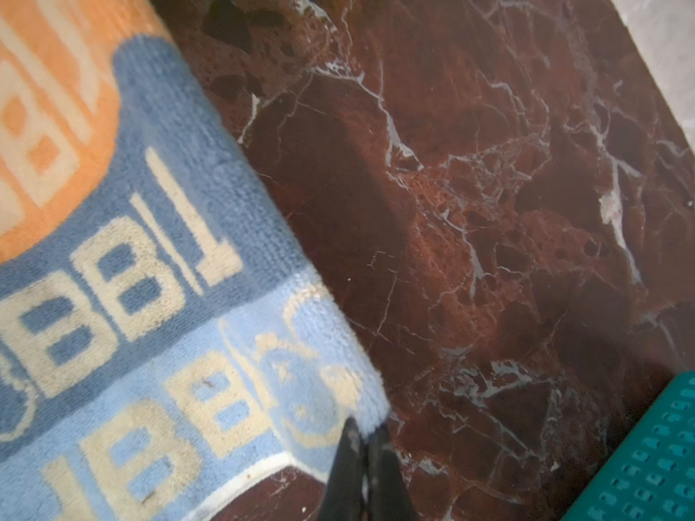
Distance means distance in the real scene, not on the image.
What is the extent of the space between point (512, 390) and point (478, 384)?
2.4cm

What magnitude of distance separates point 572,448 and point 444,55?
9.67 inches

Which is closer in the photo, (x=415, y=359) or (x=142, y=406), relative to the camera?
(x=142, y=406)

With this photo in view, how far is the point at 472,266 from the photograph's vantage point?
0.574 feet

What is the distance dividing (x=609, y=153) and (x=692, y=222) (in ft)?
0.29

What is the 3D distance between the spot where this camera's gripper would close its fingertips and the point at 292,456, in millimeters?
56

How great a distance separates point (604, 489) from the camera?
0.527ft

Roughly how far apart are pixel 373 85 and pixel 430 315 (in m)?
0.13

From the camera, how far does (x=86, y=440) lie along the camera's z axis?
0.13 meters

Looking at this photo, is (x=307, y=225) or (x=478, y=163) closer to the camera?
(x=307, y=225)

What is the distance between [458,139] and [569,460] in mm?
200

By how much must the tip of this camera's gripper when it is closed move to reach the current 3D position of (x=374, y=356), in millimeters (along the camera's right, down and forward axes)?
(12, -2, 65)

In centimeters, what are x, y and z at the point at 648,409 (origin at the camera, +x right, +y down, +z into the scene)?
(20.7, 9.5, 19.1)

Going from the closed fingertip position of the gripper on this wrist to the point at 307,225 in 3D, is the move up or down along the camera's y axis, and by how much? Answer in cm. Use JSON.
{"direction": "up", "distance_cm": 6.9}

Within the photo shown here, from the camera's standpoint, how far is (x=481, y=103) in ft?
0.61

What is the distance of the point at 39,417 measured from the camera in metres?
0.13

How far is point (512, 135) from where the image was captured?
189 millimetres

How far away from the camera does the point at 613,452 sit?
17.6 cm

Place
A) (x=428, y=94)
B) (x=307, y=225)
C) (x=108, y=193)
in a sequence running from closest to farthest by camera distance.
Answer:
(x=108, y=193), (x=307, y=225), (x=428, y=94)

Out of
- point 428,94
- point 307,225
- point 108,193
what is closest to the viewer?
point 108,193

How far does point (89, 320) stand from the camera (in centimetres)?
13.1

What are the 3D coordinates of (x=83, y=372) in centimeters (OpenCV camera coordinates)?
(-11.3, 4.5, 13.1)

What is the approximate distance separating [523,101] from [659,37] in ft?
0.53

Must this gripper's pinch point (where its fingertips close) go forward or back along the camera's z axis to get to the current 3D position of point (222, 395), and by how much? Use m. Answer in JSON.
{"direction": "forward", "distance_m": 0.039}

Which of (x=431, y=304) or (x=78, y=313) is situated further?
(x=431, y=304)

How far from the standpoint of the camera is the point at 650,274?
0.661ft

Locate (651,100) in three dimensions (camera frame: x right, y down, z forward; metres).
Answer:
(0.236, -0.117, 0.217)
